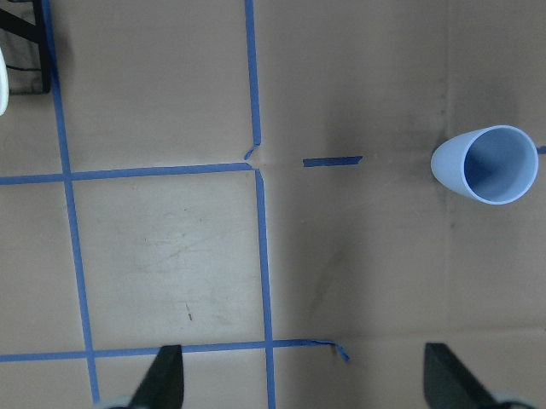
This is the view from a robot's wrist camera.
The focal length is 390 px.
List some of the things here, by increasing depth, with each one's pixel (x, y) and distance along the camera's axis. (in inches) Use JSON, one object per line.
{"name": "white plate", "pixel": [3, 78], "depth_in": 14.8}
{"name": "black metal rack", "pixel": [31, 39], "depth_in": 17.4}
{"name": "light blue cup", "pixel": [496, 164], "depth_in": 17.8}

